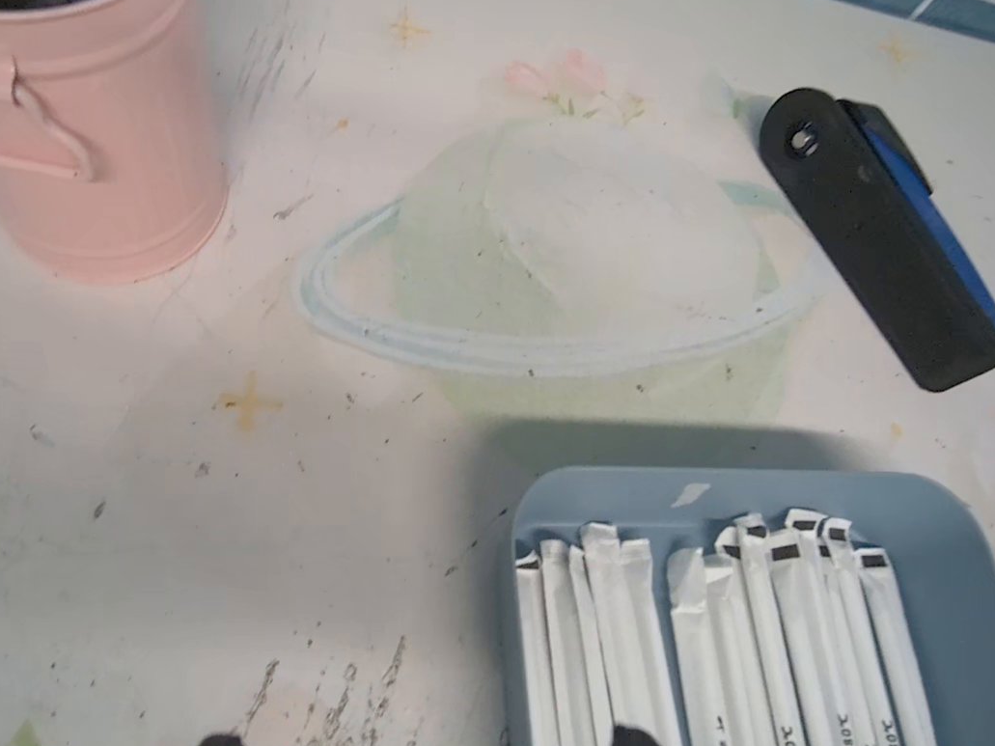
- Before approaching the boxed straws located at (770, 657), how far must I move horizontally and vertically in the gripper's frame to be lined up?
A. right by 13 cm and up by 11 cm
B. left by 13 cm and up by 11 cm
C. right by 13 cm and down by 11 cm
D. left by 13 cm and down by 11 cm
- C
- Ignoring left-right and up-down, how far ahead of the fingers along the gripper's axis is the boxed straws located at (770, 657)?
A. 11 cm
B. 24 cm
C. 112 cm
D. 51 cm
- A
